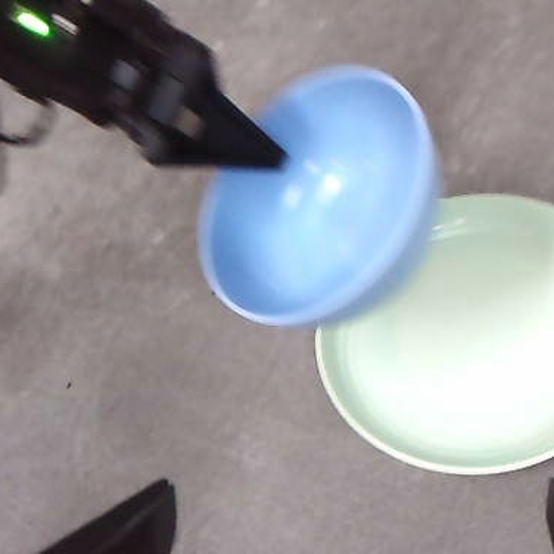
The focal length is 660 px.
Prompt: How far ahead of the fingertips is the green plate seen at (504, 352), measured along the gripper's pointing direction?
Response: The fingertips would come level with the green plate seen at (504, 352) after a forward move of 29.0 centimetres.

Prompt: I need to center on the blue bowl seen at (311, 239). Shift left or right?
Response: Aligning the TCP with the blue bowl seen at (311, 239) requires a shift to the left.

Prompt: Please report the left/right offset of the green plate seen at (504, 352) from the gripper.
Response: The sideways correction needed to align the end effector with the green plate seen at (504, 352) is 9.2 centimetres right.

Prompt: Along the approach direction, how far must the gripper still advance to reach the blue bowl seen at (311, 239)?
Response: The remaining forward travel before the fingers are even with the blue bowl seen at (311, 239) is 29.2 centimetres.

